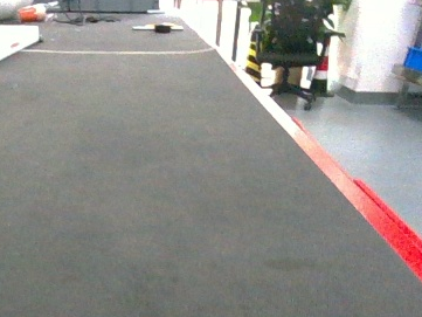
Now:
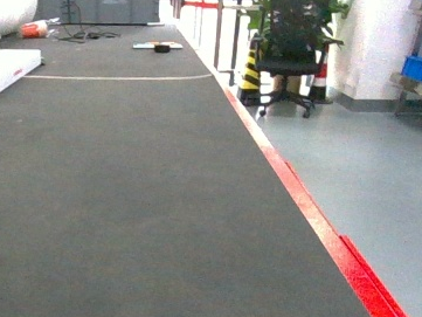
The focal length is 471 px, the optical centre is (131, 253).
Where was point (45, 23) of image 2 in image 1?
[43, 7]
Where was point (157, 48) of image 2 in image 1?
[157, 28]
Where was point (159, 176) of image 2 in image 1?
[160, 130]
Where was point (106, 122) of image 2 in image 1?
[105, 86]
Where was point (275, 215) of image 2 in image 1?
[283, 163]
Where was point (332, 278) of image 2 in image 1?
[348, 216]
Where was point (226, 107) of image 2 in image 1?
[229, 74]
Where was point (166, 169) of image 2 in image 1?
[167, 124]
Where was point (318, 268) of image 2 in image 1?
[332, 207]
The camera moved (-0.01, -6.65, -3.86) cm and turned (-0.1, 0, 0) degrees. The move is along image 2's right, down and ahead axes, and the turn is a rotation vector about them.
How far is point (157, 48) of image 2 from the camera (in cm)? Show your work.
In image 1: (157, 28)
Lens distortion: small
Without the rotation = (157, 28) rotated by (0.1, 0, 0) degrees = (157, 27)
Disparity in y = 27 − 48 = -21 px
Pixels from centre = 27 − 253 = -226 px
Depth = (focal length × move down − pixels from centre × move ahead) / disparity = (471 × (-6.65) − (-226) × (-3.86)) / (-21) = (-3132.15 − 872.36) / (-21) = -4004.51 / (-21) = 190.7 cm
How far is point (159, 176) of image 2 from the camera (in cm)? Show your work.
In image 1: (160, 130)
Lens distortion: small
Without the rotation = (160, 130) rotated by (0.1, 0, 0) degrees = (160, 129)
Disparity in y = 129 − 176 = -47 px
Pixels from centre = 129 − 253 = -124 px
Depth = (focal length × move down − pixels from centre × move ahead) / disparity = (471 × (-6.65) − (-124) × (-3.86)) / (-47) = (-3132.15 − 478.64) / (-47) = -3610.79 / (-47) = 76.8 cm
